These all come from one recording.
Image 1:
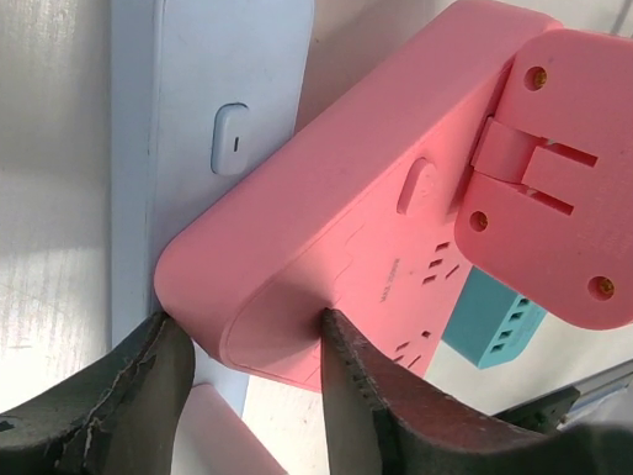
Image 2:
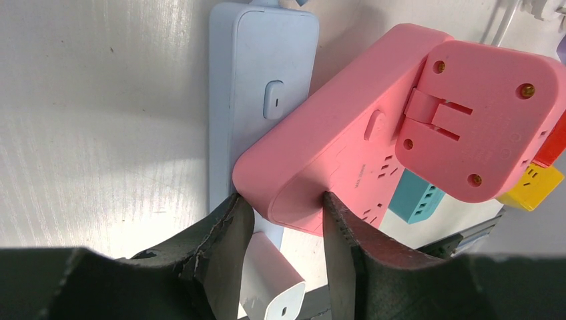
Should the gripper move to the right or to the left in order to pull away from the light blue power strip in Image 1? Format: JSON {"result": "left"}
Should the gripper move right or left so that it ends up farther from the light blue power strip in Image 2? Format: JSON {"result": "left"}
